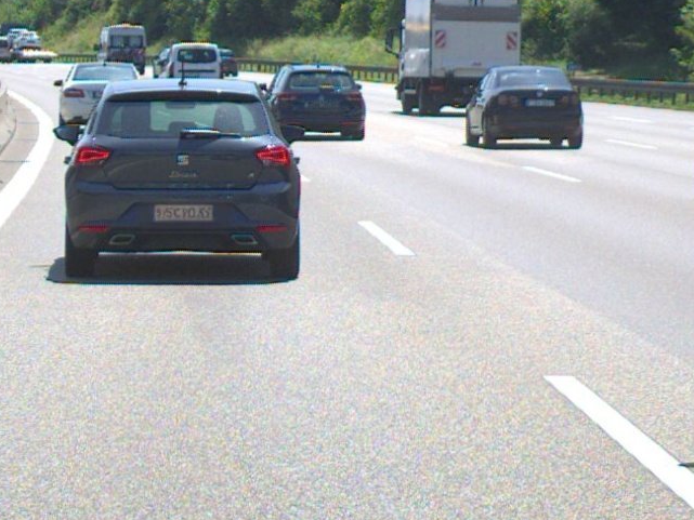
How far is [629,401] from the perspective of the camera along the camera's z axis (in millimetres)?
17157

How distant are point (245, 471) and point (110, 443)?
1.11 m

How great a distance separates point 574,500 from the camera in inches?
528

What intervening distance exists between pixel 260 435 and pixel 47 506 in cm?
261

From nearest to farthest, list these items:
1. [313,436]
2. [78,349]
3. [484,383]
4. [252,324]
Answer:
1. [313,436]
2. [484,383]
3. [78,349]
4. [252,324]

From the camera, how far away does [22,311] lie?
23.1 m

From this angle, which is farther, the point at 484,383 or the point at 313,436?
the point at 484,383

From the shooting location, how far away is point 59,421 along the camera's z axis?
53.1 feet

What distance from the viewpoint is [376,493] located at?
1350cm

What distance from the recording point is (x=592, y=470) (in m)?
14.3

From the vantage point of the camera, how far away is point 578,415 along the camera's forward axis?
652 inches

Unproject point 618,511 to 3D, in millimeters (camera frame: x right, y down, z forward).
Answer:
(948, 873, 13007)

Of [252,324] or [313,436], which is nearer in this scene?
[313,436]

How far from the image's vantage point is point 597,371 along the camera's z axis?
62.0ft

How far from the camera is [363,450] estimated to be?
14998mm

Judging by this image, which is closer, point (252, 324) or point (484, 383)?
point (484, 383)

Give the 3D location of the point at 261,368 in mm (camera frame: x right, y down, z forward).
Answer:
(-438, 553, 19115)

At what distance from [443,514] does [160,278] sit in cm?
1410

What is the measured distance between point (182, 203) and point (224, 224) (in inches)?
12.3

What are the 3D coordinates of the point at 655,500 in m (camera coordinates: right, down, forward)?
(1.11, 0.86, 13.38)

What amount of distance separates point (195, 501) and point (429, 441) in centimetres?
230

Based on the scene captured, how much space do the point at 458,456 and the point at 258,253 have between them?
33.8ft

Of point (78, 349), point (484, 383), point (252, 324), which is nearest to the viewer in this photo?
point (484, 383)
